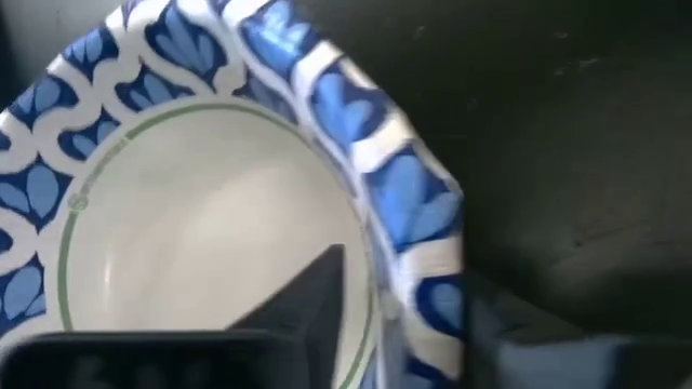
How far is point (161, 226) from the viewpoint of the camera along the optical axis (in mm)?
142

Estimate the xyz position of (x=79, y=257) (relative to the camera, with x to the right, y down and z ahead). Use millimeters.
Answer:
(-109, 24, 141)

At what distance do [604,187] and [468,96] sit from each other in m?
0.051

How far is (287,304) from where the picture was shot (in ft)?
0.221

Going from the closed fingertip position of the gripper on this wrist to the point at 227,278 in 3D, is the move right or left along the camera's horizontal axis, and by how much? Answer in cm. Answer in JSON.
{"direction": "left", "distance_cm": 5.7}

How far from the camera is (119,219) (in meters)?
0.143

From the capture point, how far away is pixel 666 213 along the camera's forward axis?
0.101 metres

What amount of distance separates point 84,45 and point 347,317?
0.124 metres

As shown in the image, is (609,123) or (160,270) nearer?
(609,123)

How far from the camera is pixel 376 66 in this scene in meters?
0.128

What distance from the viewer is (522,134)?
0.371 feet

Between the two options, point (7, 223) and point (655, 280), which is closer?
point (655, 280)

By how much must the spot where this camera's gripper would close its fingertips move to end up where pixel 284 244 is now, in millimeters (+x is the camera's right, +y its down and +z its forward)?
(-34, -2, 20)

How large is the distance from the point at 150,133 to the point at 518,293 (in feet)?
0.470

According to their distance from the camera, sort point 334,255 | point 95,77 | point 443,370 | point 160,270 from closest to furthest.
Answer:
point 443,370, point 334,255, point 95,77, point 160,270

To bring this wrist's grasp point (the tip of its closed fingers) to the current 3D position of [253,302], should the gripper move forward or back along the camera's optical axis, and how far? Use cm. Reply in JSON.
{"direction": "forward", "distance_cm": 2.1}

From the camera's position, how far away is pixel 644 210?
0.102 meters

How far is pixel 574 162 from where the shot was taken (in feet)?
0.356

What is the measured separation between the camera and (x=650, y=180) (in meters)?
0.103

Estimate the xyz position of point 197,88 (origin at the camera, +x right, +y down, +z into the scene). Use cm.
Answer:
(-5.5, -4.0, 12.5)

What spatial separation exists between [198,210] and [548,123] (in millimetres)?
130

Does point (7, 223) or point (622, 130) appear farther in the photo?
point (7, 223)

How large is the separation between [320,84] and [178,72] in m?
0.063

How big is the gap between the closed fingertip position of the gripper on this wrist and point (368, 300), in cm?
1.6

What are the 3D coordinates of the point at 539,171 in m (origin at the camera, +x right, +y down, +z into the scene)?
(0.061, -0.009, 0.111)

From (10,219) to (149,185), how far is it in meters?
0.047

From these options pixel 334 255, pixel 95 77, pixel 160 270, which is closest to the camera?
pixel 334 255
